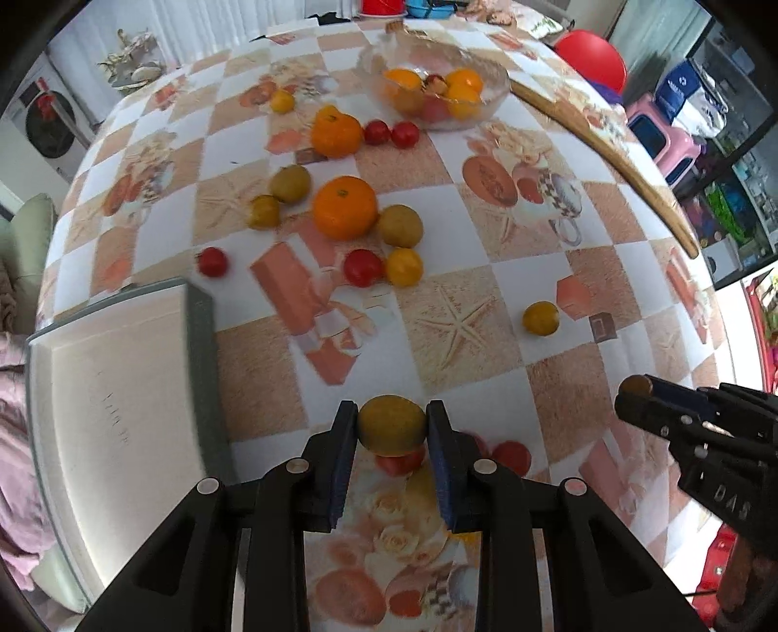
What's the small red tomato @ x=363, y=268's width (centimeters)? Return JSON.
=> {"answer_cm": 2.1}
Distance from camera: which is greater, the yellow fruit @ x=390, y=424 or the small red tomato @ x=363, y=268? Return JSON.
=> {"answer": "small red tomato"}
